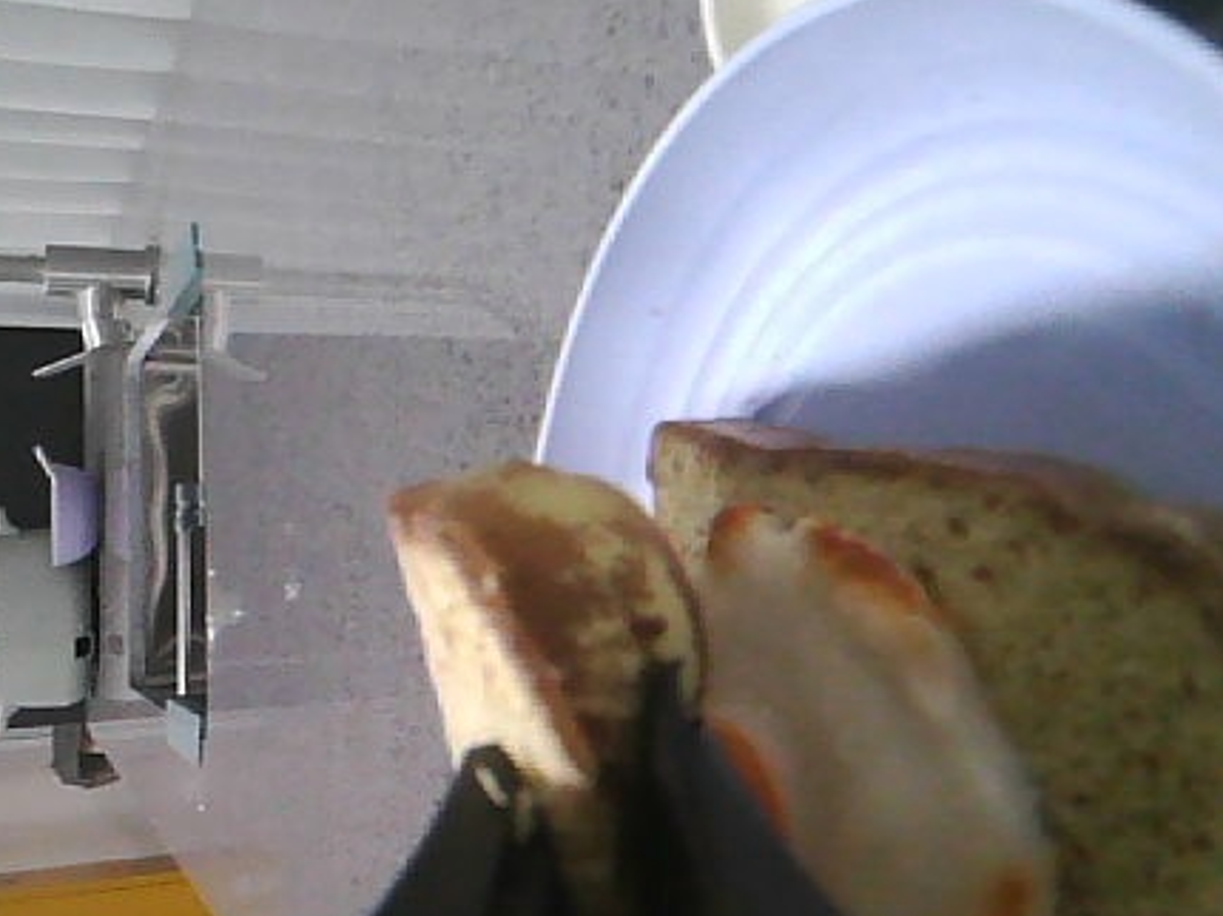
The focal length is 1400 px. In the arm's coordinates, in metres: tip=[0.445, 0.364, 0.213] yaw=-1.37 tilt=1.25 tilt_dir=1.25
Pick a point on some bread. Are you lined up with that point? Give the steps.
Bread: at (1150, 672)
Where the gripper would land, going straight down: (1187, 806)
Gap right in the image ≈ -0.003 m
Gap up in the image ≈ 0.013 m
Image right, in the arm's axes = (cos(yaw), sin(yaw)) = (cos(-1.37), sin(-1.37)) = (0.199, -0.980)
Image up, in the arm's axes = (-sin(yaw), cos(yaw)) = (0.980, 0.199)
Move = gap right * image right + gap up * image up = -0.003 * (0.199, -0.980) + 0.013 * (0.980, 0.199) = (0.012, 0.006) m
Goal = tip + move = (0.445, 0.364) + (0.012, 0.006) = (0.457, 0.370) m
Length of the move = sqrt(0.012^2 + 0.006^2) = 0.013 m
Lined up (within 0.02 m)? 0.013 < 0.02, so yes
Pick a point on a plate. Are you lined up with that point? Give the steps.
Plate: at (979, 209)
Where the gripper would land, going straight down: (1187, 806)
Gap right in the image ≈ -0.043 m
Gap up in the image ≈ 0.075 m
Image right, in the arm's axes = (cos(yaw), sin(yaw)) = (cos(-1.37), sin(-1.37)) = (0.199, -0.980)
Image up, in the arm's axes = (-sin(yaw), cos(yaw)) = (0.980, 0.199)
Move = gap right * image right + gap up * image up = -0.043 * (0.199, -0.980) + 0.075 * (0.980, 0.199) = (0.065, 0.057) m
Goal = tip + move = (0.445, 0.364) + (0.065, 0.057) = (0.510, 0.421) m
Length of the move = sqrt(0.065^2 + 0.057^2) = 0.086 m
Lined up (within 0.02 m)? 0.086 >= 0.02, so no
